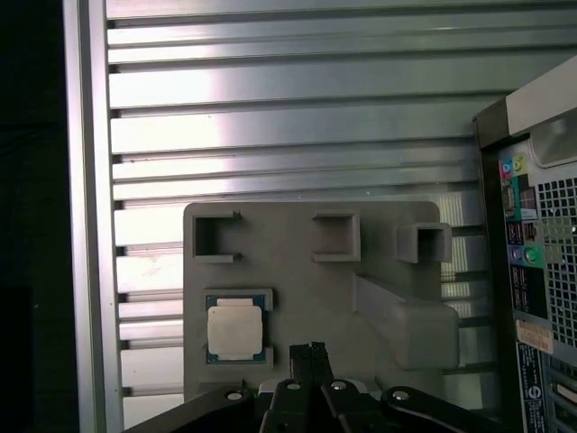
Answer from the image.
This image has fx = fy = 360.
The z-distance from the camera to the spot at (98, 146) is 308 millimetres.
The z-distance from the camera to the spot at (530, 55) is 317 millimetres.
The image puts the spot at (383, 352) at a depth of 301 millimetres.
As the crow flies, the spot at (348, 221) to the spot at (90, 242) is 219 millimetres.
The spot at (348, 221) lies at roughly 281 millimetres from the camera.
